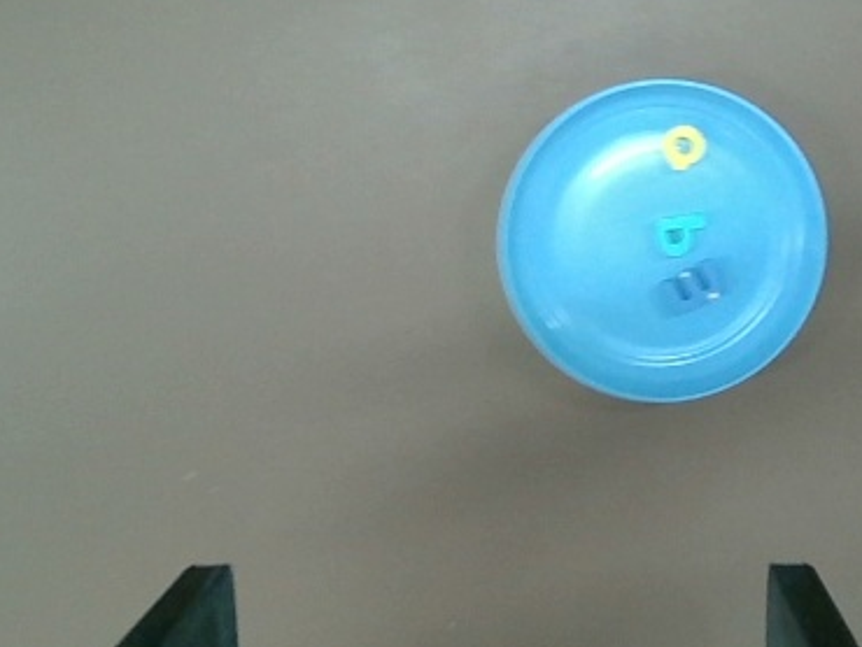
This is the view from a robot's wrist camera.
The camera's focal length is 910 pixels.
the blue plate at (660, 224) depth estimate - 22 in
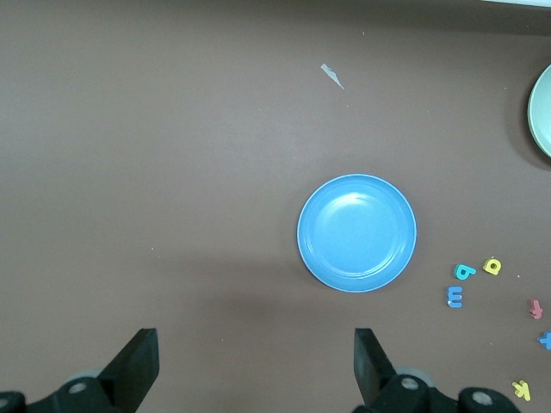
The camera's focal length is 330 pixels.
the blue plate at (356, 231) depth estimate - 22 in
